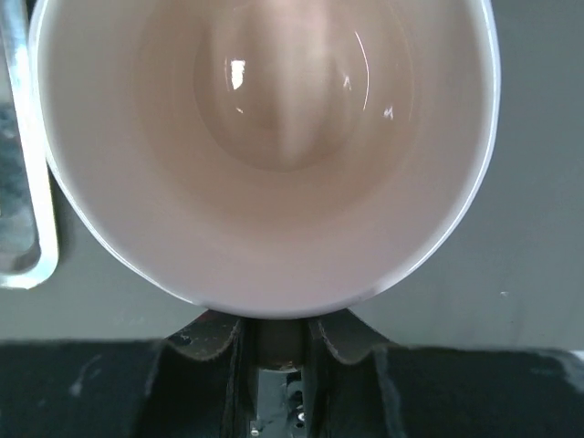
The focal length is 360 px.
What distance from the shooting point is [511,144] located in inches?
8.24

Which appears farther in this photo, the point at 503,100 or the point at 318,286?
the point at 503,100

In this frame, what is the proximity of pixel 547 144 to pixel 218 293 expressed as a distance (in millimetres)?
218

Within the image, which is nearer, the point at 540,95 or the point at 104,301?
the point at 540,95

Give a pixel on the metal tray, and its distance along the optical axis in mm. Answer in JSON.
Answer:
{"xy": [16, 182], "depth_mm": 215}

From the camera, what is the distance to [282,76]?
0.177 meters

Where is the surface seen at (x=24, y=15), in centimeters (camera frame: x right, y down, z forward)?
(-13.1, -10.1, 17.4)

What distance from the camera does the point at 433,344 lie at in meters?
0.280

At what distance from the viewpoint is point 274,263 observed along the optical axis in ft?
0.321

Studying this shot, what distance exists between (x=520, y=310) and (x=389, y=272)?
24.1 centimetres

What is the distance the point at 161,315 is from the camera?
0.866 feet

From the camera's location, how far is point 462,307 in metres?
0.264

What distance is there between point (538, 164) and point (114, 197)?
0.233 meters

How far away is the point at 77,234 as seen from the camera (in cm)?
23.3

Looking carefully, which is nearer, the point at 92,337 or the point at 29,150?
the point at 29,150

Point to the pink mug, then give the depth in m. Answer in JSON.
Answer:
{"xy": [274, 137], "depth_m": 0.185}

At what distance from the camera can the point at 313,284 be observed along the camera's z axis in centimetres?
9.0

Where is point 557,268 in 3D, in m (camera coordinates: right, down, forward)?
(0.188, 0.033, 0.250)

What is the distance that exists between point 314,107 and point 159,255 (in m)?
0.121
